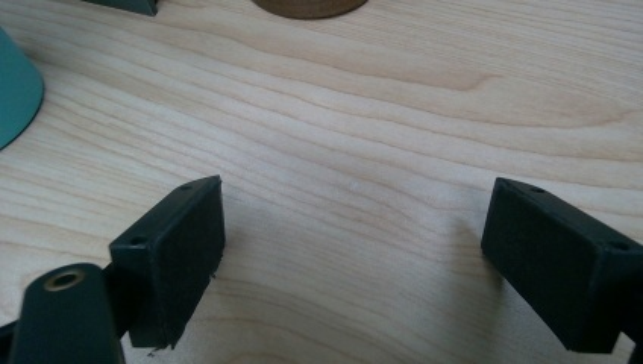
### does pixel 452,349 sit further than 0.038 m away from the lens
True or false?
true

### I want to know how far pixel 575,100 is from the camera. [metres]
The camera is 0.129 m from pixel 575,100.

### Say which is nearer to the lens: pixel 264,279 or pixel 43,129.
The closer one is pixel 264,279.

